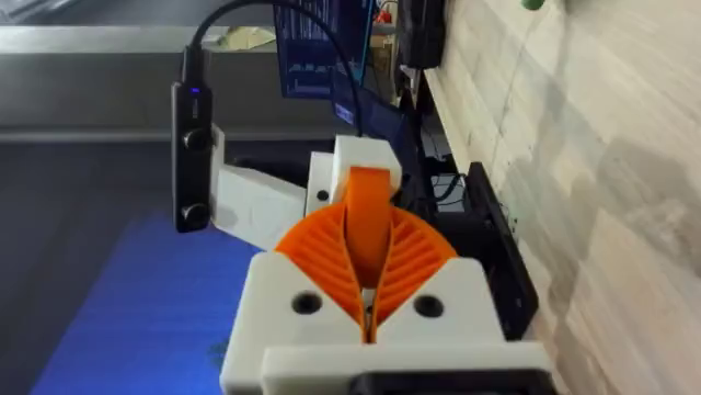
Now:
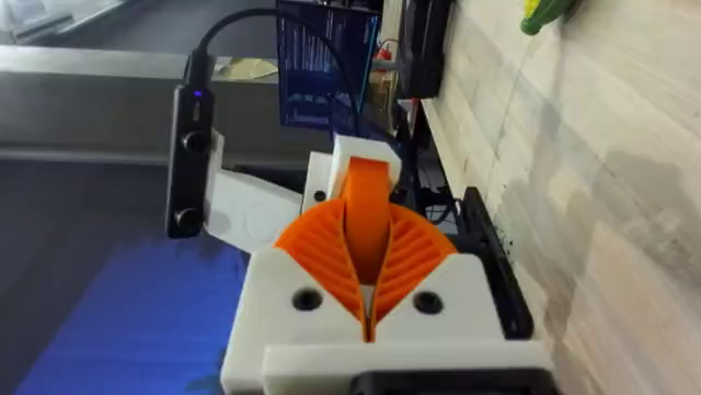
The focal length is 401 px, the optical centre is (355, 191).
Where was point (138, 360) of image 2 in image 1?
[161, 332]
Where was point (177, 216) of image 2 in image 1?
[185, 212]
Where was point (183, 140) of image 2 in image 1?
[184, 138]
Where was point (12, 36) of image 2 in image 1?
[4, 15]
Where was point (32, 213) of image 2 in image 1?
[45, 195]
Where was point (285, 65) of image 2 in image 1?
[283, 34]
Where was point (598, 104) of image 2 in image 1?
[602, 86]
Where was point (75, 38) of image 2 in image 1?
[67, 12]
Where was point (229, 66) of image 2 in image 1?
[226, 36]
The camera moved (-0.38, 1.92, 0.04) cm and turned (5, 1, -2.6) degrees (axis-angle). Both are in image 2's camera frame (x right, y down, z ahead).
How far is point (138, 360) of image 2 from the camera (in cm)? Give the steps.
In image 1: (161, 332)
Lens distortion: small
Corrected for the turn = (161, 332) rotated by (-5, -1, 2.6) degrees = (138, 364)
Disparity in y = 364 − 360 = 4 px, too small to triangulate
Depth ≈ 191.0 cm
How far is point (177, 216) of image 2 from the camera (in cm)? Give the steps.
In image 1: (185, 212)
Lens distortion: small
Corrected for the turn = (185, 212) rotated by (-5, -1, 2.6) degrees = (174, 240)
Disparity in y = 240 − 216 = 24 px
Pixels from centre = 240 − 191 = 49 px
Depth = (focal length × move down − pixels from centre × move ahead) ÷ disparity = (401 × 1.92 − 49 × 0.04) ÷ 24 = (769.92 − 1.96) ÷ 24 = 767.96 ÷ 24 = 32.0 cm
